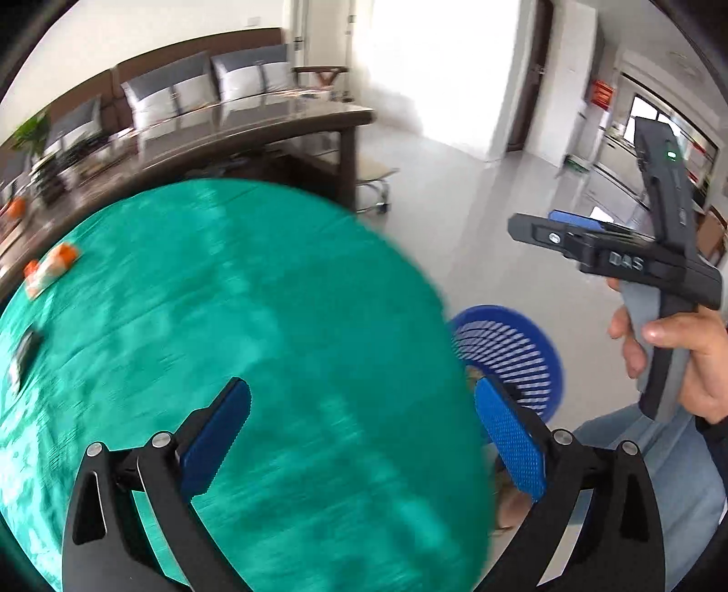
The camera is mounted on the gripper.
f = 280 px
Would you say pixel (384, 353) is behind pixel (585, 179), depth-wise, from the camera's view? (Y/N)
N.
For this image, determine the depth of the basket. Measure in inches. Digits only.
19.6
